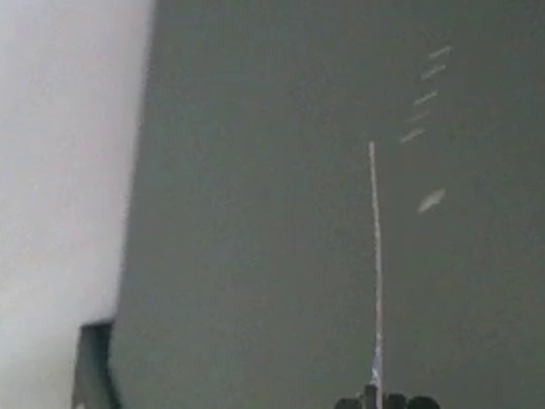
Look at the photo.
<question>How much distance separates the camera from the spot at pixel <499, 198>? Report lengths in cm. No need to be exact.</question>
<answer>19 cm, roughly.</answer>
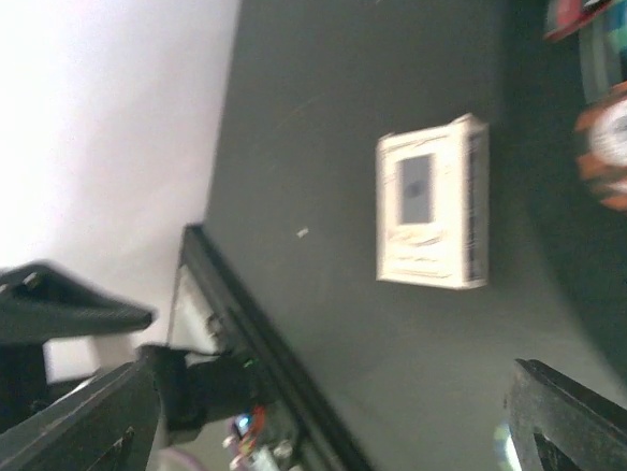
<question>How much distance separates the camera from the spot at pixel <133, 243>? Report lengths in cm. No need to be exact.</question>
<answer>65 cm, roughly.</answer>
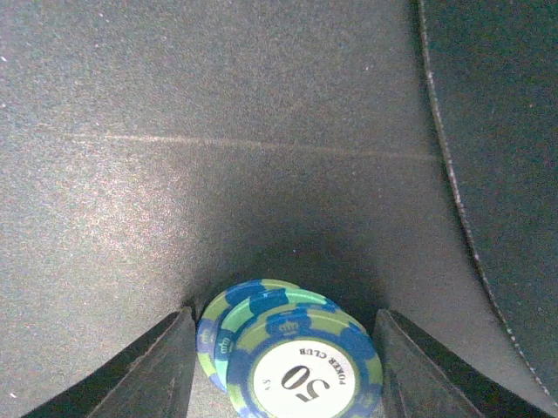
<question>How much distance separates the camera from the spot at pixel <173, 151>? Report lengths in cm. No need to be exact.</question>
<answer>8 cm, roughly.</answer>
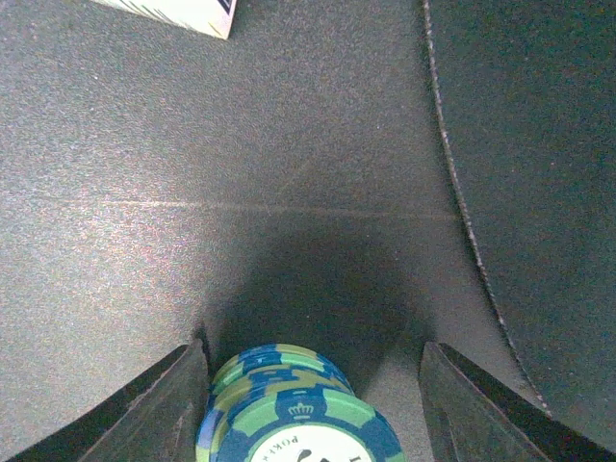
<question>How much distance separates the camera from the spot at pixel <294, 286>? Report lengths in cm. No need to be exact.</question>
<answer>9 cm, roughly.</answer>
